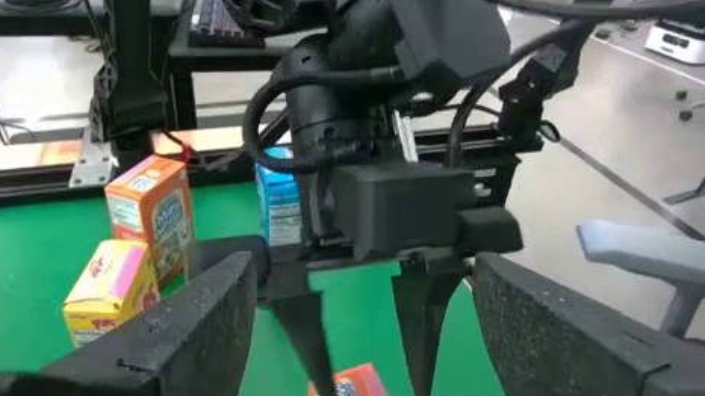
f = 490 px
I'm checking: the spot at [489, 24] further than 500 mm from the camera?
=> no
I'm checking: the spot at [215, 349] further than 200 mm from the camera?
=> no
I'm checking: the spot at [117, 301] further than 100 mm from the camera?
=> yes
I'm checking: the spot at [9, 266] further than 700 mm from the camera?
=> no
